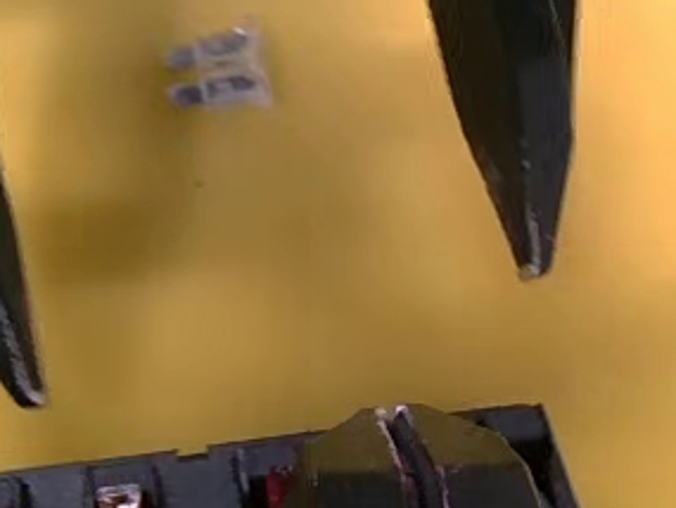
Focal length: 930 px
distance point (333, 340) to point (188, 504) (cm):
4.3
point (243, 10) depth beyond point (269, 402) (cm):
4.6
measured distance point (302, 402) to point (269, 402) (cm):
0.5
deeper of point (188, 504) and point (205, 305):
point (205, 305)
